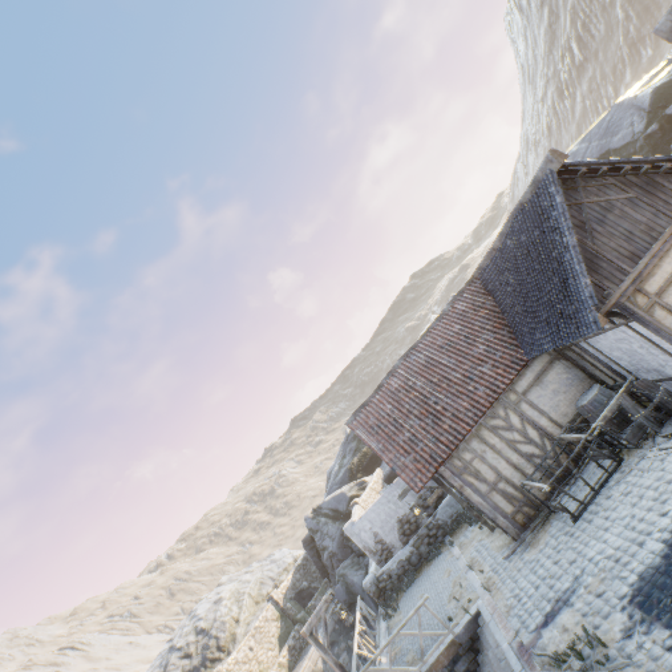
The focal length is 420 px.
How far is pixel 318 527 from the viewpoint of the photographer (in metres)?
29.6

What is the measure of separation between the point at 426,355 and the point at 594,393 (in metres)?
5.44

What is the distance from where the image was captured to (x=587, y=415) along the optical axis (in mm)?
12596

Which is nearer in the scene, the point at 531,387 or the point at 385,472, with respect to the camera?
the point at 531,387

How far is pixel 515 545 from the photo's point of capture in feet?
41.3

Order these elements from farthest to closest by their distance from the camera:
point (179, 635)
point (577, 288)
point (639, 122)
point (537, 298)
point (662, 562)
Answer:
point (179, 635) > point (639, 122) > point (537, 298) > point (577, 288) > point (662, 562)

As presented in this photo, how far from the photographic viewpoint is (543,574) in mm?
10597

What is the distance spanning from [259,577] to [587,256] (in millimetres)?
36389

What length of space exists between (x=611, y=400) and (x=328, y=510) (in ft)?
71.9

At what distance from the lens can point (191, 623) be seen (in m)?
33.5

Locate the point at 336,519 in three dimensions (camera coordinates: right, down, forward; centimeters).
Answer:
(-6, 1252, 2915)

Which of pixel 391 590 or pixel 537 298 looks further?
pixel 391 590

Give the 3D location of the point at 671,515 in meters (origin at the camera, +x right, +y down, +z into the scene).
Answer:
(6.27, 3.39, 8.59)

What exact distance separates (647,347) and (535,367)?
342 centimetres

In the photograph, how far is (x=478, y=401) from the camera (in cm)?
1371

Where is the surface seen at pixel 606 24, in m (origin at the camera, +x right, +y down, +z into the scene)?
(46.89, -54.53, 77.94)

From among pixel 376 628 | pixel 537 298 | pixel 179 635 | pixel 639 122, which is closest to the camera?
pixel 537 298

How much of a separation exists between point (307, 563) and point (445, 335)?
23365 millimetres

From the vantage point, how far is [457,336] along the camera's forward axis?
1593cm

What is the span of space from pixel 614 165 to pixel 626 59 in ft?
285

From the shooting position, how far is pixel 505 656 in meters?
9.82

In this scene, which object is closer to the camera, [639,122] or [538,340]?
[538,340]

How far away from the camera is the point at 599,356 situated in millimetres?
12443
